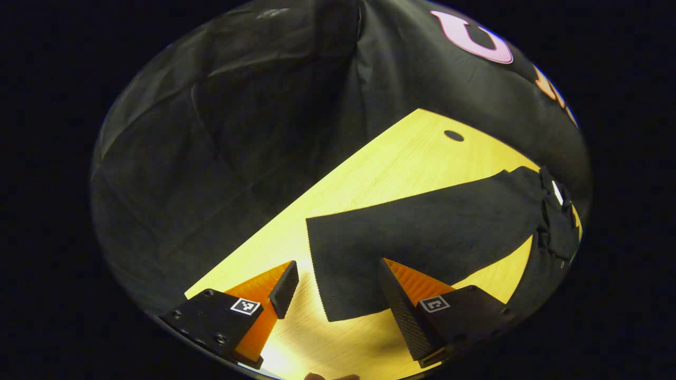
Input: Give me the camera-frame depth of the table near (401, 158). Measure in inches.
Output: about 10.4 in
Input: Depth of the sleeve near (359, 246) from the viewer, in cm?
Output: about 16.4 cm
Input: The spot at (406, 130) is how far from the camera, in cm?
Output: about 33.3 cm
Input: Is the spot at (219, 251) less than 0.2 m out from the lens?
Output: nope
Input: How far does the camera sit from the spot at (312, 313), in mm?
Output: about 118 mm
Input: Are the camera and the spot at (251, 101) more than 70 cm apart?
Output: nope
